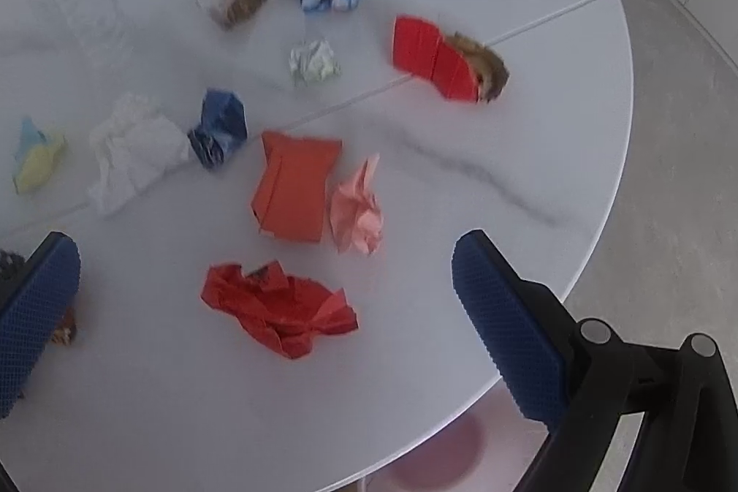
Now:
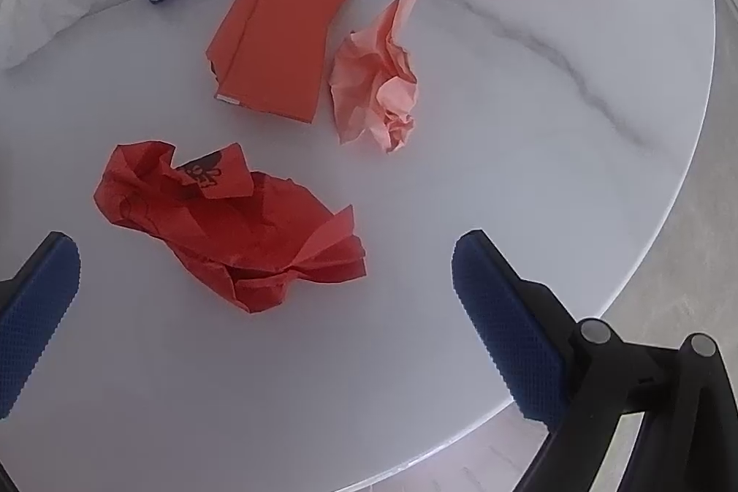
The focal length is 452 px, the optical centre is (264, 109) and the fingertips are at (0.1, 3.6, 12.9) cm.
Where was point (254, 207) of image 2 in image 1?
[289, 294]
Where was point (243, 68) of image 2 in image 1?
[275, 213]
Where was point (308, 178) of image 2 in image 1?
[319, 276]
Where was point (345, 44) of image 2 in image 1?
[336, 192]
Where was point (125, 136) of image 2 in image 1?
[208, 261]
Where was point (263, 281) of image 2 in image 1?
[298, 337]
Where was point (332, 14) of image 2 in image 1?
[327, 170]
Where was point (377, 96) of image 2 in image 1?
[358, 223]
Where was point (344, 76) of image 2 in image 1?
[338, 211]
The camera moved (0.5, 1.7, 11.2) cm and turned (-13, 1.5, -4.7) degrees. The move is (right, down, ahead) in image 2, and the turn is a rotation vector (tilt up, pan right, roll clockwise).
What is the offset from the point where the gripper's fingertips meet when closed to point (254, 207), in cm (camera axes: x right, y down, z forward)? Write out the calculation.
Same point in image 1: (289, 294)
Lens distortion: too large to triangulate
Estimated depth ~ 12.7 cm
Right of the camera = (x - centre x) * depth / focal length = (254 - 264) * 12.7 / 452 = -0.3 cm
Down from the camera = (y - centre y) * depth / focal length = (207 - 109) * 12.7 / 452 = 2.8 cm
Offset = (right, down, depth) - fingertips = (-0.3, 2.8, 12.7) - (0.1, 3.6, 12.9) = (-0.4, -0.8, -0.2) cm
Between the fingers? yes
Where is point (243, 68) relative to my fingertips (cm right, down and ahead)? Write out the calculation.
Same point in image 1: (275, 213)
Lens distortion: too large to triangulate
Estimated depth ~ 17.2 cm
Right of the camera = (x - centre x) * depth / focal length = (243 - 264) * 17.2 / 452 = -0.8 cm
Down from the camera = (y - centre y) * depth / focal length = (68 - 109) * 17.2 / 452 = -1.6 cm
Offset = (right, down, depth) - fingertips = (-0.8, -1.6, 17.2) - (0.1, 3.6, 12.9) = (-0.9, -5.2, 4.3) cm
Between the fingers? no
